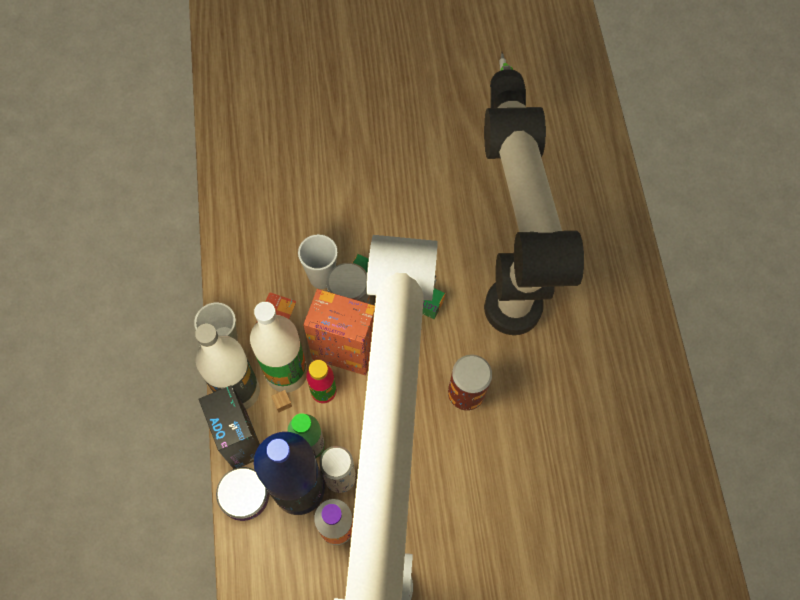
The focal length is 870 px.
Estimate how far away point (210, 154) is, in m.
1.722
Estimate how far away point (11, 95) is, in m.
2.694
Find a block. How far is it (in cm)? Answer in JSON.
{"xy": [281, 401], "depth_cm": 150.9}
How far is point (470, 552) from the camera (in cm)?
144.5
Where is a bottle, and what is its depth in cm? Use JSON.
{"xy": [321, 382], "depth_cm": 143.9}
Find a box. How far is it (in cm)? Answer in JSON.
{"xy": [230, 426], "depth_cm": 135.9}
